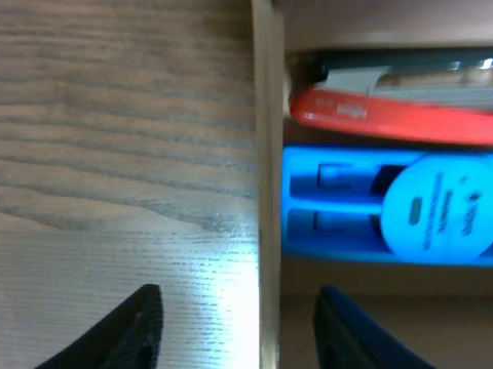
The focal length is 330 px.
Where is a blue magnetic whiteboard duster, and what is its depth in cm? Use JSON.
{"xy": [384, 205], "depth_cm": 14.7}
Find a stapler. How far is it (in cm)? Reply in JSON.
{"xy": [464, 113], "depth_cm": 14.0}
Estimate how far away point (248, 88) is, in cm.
16.3
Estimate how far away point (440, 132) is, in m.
0.141
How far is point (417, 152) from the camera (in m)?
0.146
